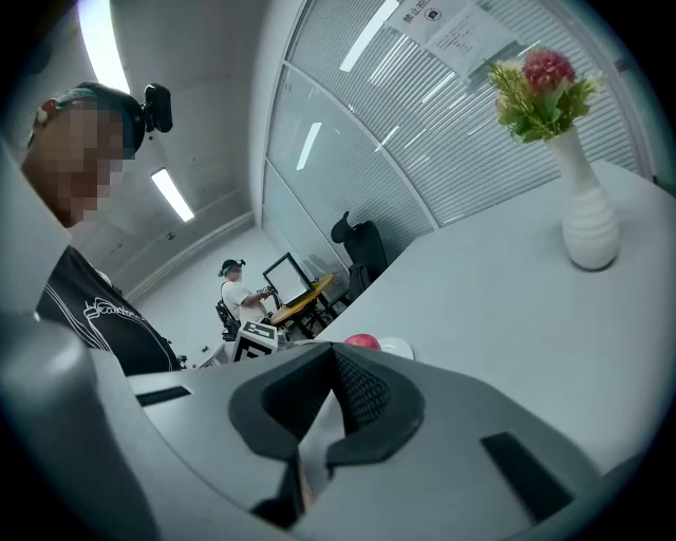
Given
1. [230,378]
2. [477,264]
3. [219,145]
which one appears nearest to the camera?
[230,378]

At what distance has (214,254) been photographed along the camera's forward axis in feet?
10.667

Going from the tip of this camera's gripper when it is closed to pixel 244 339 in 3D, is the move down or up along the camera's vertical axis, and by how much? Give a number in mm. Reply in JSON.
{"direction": "down", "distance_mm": 54}

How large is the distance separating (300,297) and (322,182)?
113.0cm

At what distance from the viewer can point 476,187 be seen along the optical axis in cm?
53.9

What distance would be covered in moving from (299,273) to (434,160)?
55.23 inches

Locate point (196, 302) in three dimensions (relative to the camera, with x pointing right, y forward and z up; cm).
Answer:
(-318.3, 289.4, -82.7)

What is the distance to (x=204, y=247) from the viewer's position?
10.421 feet

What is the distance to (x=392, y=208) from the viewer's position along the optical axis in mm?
971

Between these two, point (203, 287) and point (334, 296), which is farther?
point (203, 287)

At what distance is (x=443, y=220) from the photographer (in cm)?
75.4

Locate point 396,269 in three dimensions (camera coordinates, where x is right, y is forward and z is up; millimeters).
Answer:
(272, 702, -16)

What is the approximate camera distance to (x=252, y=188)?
2.502 metres

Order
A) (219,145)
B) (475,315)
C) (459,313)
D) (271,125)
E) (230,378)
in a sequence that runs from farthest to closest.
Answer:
(219,145), (271,125), (459,313), (475,315), (230,378)

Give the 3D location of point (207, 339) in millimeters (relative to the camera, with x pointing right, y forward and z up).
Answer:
(-2907, 2814, -1648)

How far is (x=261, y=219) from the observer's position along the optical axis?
3.178 m

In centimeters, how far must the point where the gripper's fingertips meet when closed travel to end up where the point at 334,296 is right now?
254.1

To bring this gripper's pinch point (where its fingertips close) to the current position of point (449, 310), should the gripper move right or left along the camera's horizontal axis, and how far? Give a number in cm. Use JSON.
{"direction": "right", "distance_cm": 24.5}

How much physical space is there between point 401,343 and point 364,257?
3.082 feet

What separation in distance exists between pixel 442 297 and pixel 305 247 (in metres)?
2.150

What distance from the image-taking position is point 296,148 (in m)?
1.249

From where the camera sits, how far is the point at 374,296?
2.023ft

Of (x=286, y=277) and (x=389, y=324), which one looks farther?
(x=286, y=277)

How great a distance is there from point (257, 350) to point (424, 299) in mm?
393

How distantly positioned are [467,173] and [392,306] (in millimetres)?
687

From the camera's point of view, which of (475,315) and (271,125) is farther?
(271,125)

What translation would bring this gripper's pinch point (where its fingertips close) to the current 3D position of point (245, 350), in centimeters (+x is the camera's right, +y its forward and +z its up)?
(-12.8, 9.4, -7.1)
